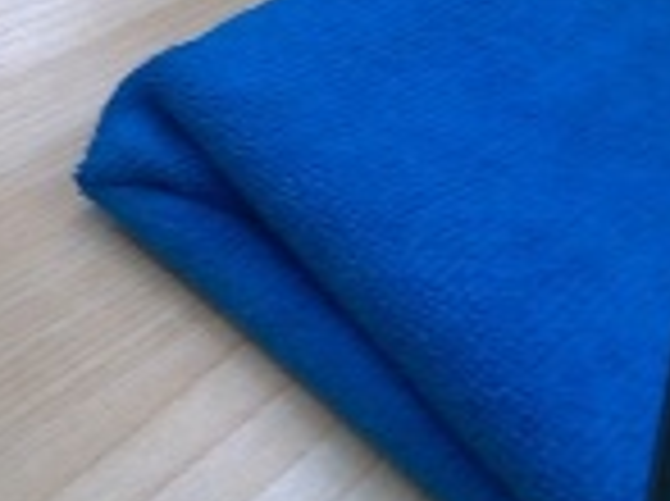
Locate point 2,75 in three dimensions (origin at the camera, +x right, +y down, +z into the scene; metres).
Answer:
(-0.072, -0.039, 0.209)

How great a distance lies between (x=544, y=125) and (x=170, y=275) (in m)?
0.07

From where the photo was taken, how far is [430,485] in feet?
0.52

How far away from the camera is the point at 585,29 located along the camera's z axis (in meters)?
0.21

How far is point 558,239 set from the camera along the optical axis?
0.17m

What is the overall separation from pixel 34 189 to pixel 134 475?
0.07 metres

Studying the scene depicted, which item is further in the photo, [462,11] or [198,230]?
[462,11]

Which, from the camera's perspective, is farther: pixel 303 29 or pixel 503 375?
pixel 303 29

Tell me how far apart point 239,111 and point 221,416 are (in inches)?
2.04

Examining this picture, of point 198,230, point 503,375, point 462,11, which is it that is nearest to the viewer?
point 503,375

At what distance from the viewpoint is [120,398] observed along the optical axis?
0.534 feet

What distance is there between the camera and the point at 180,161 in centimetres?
17.6

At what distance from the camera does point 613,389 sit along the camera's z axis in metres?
0.15

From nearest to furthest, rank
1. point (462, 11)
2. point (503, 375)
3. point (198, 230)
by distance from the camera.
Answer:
point (503, 375)
point (198, 230)
point (462, 11)

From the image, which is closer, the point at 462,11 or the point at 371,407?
the point at 371,407

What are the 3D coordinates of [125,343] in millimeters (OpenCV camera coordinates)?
(-37, 16, 170)

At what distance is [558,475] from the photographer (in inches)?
5.73

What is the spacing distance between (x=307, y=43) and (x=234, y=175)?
0.03 m

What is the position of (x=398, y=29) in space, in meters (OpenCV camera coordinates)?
(0.011, -0.042, 0.197)

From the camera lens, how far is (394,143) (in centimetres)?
17.6

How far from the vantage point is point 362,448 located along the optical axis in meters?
0.17

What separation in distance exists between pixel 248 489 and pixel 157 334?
0.03m

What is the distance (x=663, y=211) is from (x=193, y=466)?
9.2 centimetres
